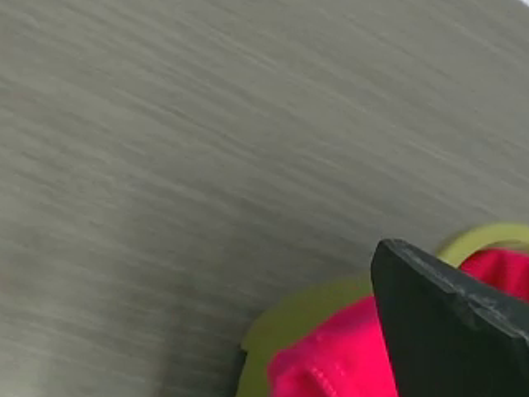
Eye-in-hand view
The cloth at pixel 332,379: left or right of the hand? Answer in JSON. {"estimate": "right"}
